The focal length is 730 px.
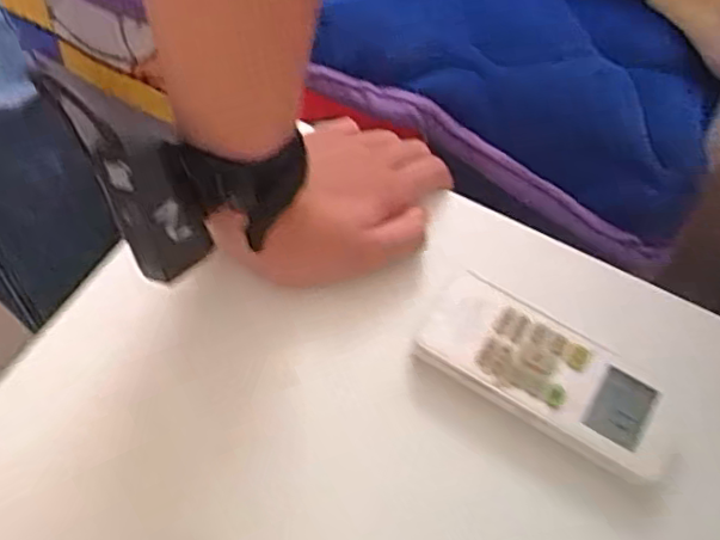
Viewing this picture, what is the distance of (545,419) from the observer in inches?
13.84

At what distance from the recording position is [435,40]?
0.497 m

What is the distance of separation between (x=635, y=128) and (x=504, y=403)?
0.226m

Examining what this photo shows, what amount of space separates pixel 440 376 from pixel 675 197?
0.208m

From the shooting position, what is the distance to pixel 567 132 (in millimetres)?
472

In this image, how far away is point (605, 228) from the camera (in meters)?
0.463

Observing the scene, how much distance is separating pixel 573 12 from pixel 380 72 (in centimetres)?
14.1

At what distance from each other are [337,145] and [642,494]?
23.3 cm

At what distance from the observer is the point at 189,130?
31.1 centimetres

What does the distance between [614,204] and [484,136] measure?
9.0cm

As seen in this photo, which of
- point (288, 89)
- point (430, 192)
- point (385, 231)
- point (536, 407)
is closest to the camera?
point (288, 89)

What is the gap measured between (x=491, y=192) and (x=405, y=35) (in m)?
0.126

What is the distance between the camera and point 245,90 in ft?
0.902

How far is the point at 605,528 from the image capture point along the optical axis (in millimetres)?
349

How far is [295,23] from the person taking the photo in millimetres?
258

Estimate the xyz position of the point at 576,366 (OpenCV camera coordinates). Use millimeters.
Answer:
(106, 47, 363)

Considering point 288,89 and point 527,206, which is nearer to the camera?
point 288,89

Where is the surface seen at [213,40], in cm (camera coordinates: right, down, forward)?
(-5.2, -8.2, 25.7)

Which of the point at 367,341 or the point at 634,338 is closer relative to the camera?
the point at 367,341

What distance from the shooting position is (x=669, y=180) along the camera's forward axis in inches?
18.30

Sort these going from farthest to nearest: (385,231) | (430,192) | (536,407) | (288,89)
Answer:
(430,192) → (385,231) → (536,407) → (288,89)

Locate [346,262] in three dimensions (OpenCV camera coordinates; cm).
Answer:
(-0.7, -0.4, 38.2)

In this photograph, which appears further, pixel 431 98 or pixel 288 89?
pixel 431 98
